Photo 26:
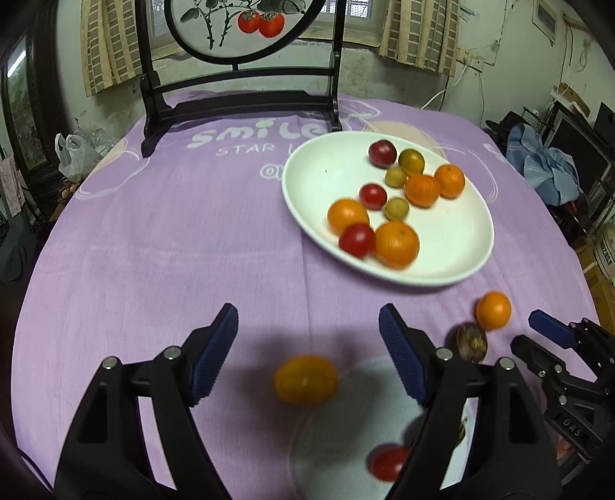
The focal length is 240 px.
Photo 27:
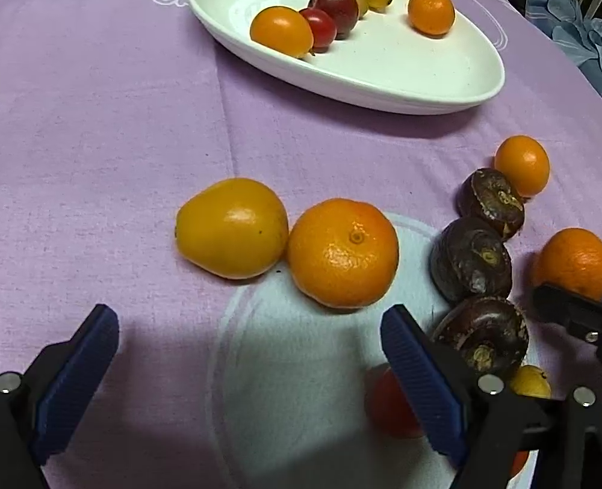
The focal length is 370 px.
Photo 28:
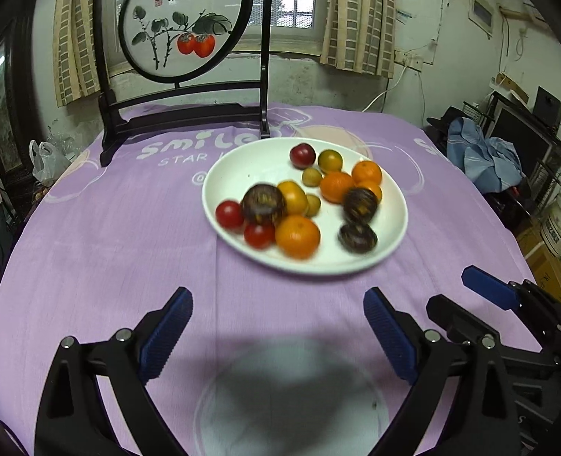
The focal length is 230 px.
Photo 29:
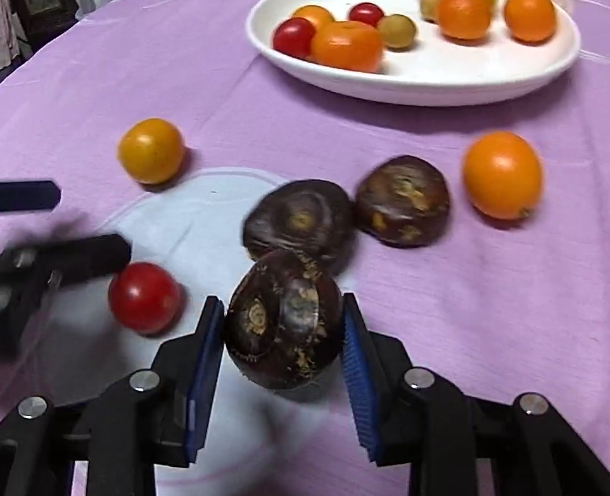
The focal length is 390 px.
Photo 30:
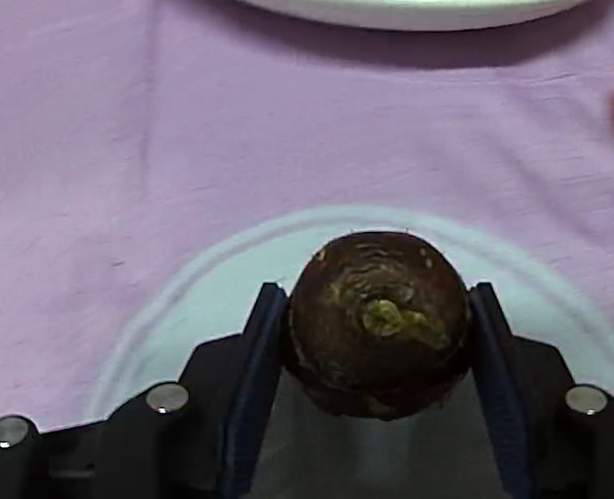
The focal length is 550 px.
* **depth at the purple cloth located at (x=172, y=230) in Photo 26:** 23 cm
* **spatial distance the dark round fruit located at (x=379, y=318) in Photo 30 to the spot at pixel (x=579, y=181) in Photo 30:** 9 cm
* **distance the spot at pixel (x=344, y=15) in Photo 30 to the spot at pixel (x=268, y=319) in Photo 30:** 10 cm
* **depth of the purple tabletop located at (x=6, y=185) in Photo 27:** 14 cm
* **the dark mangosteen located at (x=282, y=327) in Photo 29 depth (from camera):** 11 cm
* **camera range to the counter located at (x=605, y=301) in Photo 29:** 13 cm
